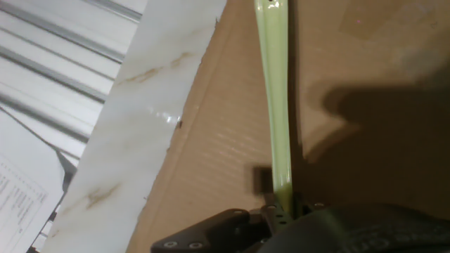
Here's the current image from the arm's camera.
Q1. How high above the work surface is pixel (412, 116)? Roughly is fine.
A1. It's 0 cm up.

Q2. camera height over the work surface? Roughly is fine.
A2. The camera is at 31 cm.

